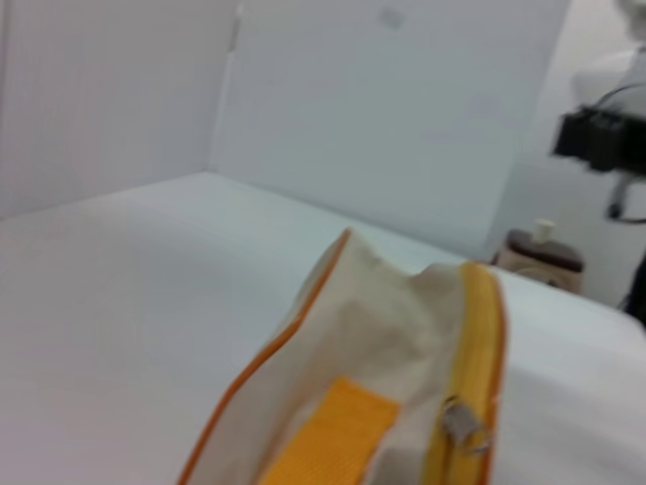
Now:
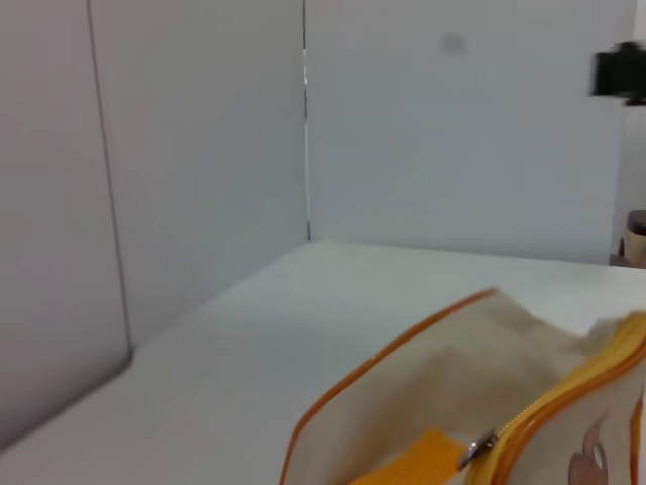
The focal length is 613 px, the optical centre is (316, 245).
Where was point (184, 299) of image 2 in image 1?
[60, 191]
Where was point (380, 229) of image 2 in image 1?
[280, 178]
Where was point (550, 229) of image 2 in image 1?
[435, 217]
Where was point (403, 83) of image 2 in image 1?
[337, 39]
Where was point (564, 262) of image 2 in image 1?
[440, 249]
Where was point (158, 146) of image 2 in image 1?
[69, 21]
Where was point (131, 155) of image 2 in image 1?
[36, 21]
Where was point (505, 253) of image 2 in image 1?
[390, 229]
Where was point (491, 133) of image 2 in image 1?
[406, 113]
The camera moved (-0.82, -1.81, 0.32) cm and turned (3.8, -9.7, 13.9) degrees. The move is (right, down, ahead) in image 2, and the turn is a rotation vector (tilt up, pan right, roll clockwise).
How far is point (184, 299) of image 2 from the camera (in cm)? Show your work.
Match in image 1: (60, 191)
Lens distortion: small
With the camera's turn undone = (60, 191) rotated by (-3.8, 9.7, -13.9) degrees = (174, 281)
Shift in y = 281 - 299 = -18 px
Pixels from centre = 281 - 245 = 36 px
Depth = (focal length × move down - pixels from centre × move ahead) / shift = (613 × (-1.81) - 36 × 0.32) / (-18) = (-1109.53 - 11.52) / (-18) = -1121.05 / (-18) = 62.3 cm
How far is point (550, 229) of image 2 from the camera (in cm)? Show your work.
Match in image 1: (435, 217)
Lens distortion: small
With the camera's turn undone = (435, 217) rotated by (-3.8, 9.7, -13.9) degrees = (540, 215)
Shift in y = 215 - 229 = -14 px
Pixels from centre = 215 - 245 = -30 px
Depth = (focal length × move down - pixels from centre × move ahead) / shift = (613 × (-1.81) - (-30) × 0.32) / (-14) = (-1109.53 - (-9.6)) / (-14) = -1099.93 / (-14) = 78.6 cm
